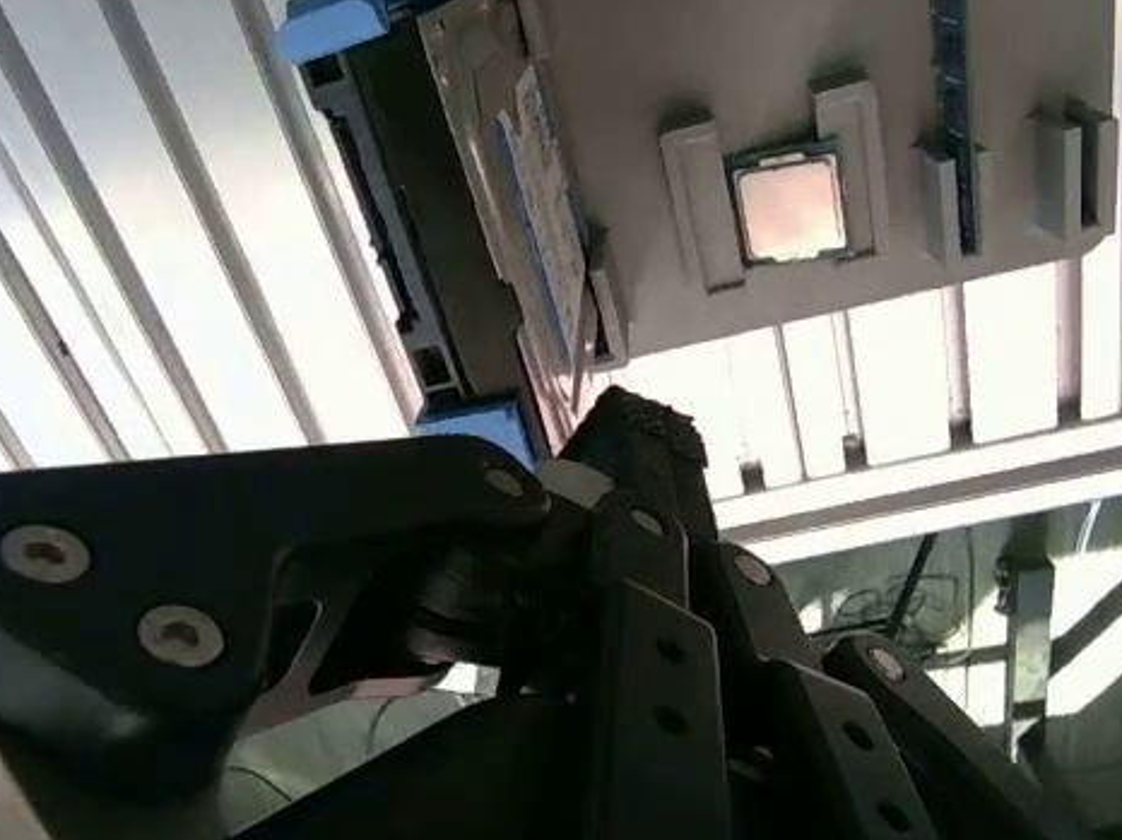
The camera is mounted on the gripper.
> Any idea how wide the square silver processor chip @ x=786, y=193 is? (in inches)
roughly 1.2 in
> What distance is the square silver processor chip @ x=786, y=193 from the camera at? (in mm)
roughly 299 mm
